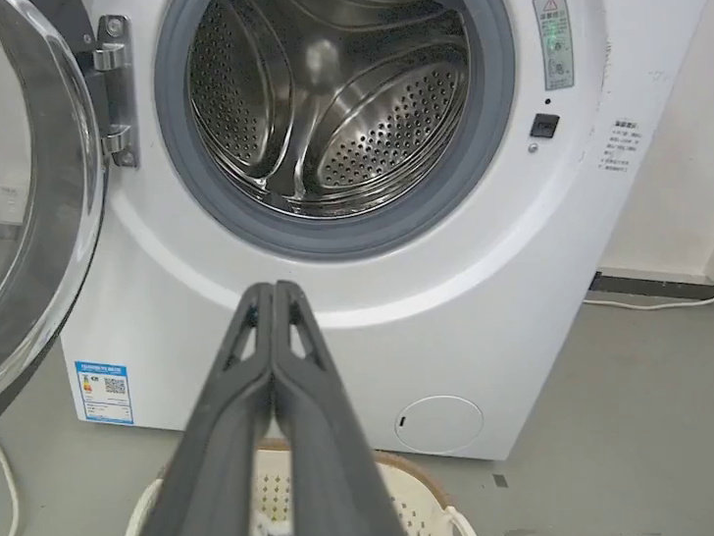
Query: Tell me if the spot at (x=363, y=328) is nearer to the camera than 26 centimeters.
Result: no
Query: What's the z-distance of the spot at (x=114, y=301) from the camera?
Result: 51.5 centimeters
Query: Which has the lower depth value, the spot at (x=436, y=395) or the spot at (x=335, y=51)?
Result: the spot at (x=436, y=395)
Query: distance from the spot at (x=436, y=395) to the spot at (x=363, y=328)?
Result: 14.2 centimeters
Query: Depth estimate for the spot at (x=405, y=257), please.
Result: 53.5 centimeters
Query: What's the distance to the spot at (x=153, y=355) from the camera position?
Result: 55.7 centimeters
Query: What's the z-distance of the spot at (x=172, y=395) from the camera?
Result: 59.1 centimeters
